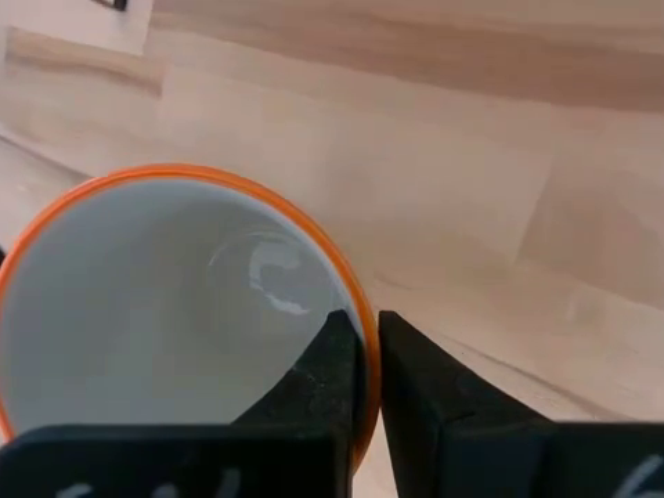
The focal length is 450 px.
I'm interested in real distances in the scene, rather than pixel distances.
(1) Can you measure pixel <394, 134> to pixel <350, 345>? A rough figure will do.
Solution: 16 cm
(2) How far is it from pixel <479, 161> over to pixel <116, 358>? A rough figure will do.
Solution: 17 cm
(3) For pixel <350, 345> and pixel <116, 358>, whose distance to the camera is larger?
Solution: Pixel <116, 358>
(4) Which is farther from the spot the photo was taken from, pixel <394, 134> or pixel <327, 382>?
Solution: Pixel <394, 134>
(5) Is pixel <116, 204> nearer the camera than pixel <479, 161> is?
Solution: Yes
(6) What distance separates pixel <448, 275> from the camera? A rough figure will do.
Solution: 21 cm
